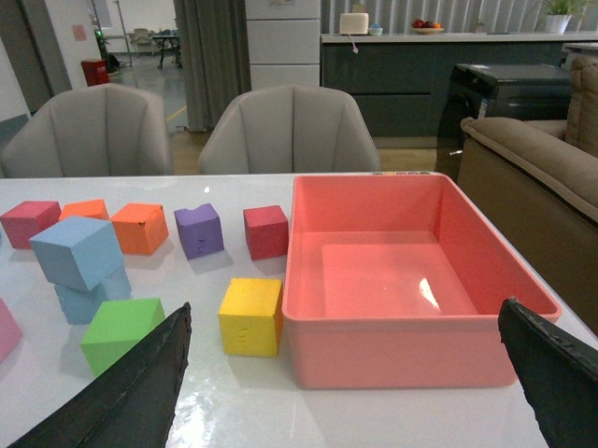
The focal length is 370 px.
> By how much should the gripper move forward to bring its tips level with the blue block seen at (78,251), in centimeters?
around 26.0cm
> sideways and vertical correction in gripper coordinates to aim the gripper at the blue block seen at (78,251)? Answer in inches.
left 9.9in; down 6.1in
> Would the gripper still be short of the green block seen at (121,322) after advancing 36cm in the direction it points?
nope
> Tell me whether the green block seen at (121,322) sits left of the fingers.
yep
